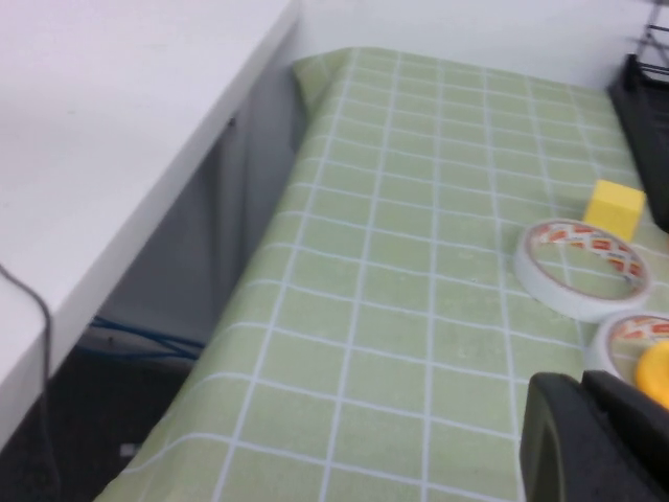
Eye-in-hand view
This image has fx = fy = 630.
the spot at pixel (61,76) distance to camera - 58.0 cm
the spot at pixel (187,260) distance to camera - 94.6 cm
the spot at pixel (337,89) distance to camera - 64.9 cm
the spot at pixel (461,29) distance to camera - 72.8 cm
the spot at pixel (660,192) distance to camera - 52.7 cm
